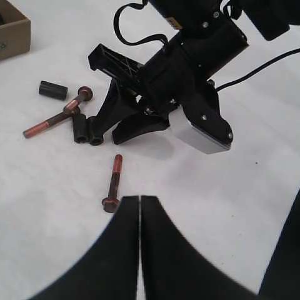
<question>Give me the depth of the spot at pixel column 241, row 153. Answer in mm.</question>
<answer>approx. 470 millimetres</answer>
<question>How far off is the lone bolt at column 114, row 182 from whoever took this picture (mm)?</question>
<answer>approx. 363 millimetres</answer>
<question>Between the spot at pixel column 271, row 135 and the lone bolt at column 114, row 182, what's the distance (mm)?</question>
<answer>approx. 290 millimetres</answer>
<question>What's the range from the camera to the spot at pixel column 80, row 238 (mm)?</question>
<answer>approx. 328 millimetres</answer>
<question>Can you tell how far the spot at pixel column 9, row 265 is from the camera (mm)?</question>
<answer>approx. 293 millimetres</answer>
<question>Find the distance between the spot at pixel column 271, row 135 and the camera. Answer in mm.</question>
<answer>approx. 514 millimetres</answer>
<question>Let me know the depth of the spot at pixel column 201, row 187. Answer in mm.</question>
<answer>approx. 413 millimetres</answer>
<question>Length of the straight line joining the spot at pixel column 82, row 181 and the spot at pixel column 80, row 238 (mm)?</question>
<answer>approx. 66 millimetres</answer>
